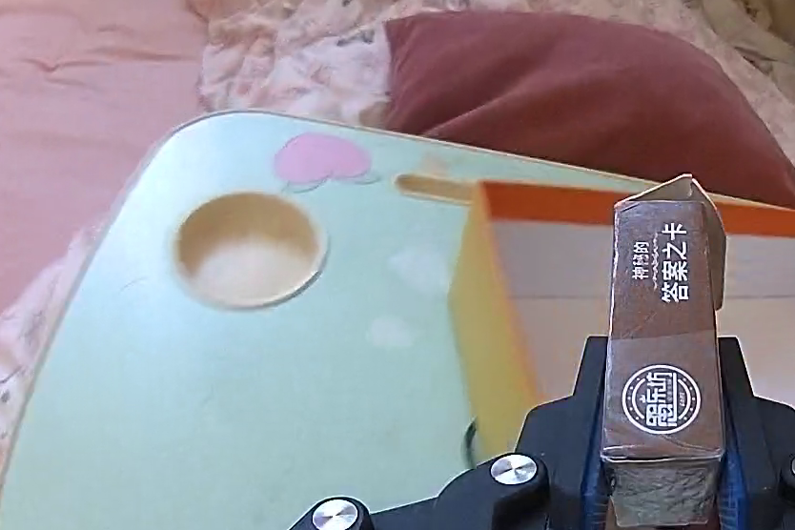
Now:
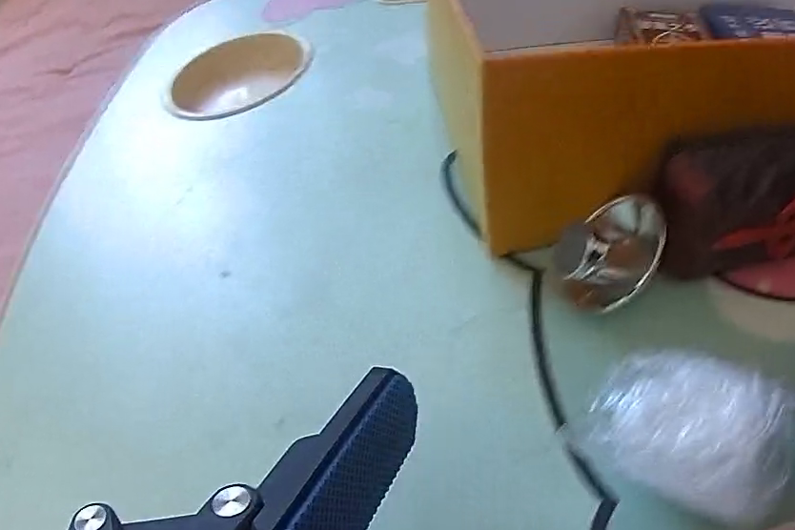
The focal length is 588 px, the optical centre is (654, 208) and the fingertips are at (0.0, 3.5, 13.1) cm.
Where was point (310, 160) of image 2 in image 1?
[326, 404]
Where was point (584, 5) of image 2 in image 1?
[611, 274]
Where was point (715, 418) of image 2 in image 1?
out of view
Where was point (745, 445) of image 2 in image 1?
out of view
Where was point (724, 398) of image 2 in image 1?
out of view
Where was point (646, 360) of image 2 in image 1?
out of view
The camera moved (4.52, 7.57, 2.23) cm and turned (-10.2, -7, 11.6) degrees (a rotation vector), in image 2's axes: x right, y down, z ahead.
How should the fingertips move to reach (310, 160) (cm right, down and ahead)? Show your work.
In image 1: (326, 404)
Lens distortion: too large to triangulate
Depth by eye ≈ 19.2 cm
Right of the camera ≈ -12.8 cm
Down from the camera ≈ -1.8 cm
Offset = (right, down, depth) - fingertips = (-12.8, -1.8, 19.2) - (0.0, 3.5, 13.1) = (-12.8, -5.3, 6.1) cm
Would the fingertips close on that exact spot? no
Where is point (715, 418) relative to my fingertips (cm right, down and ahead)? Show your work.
In image 1: out of view, so can't triangulate
Depth by eye ≈ 11.4 cm
Right of the camera ≈ 1.2 cm
Down from the camera ≈ 4.3 cm
Offset = (right, down, depth) - fingertips = (1.2, 4.3, 11.4) - (0.0, 3.5, 13.1) = (1.2, 0.8, -1.7) cm
Would the fingertips close on that exact spot? yes
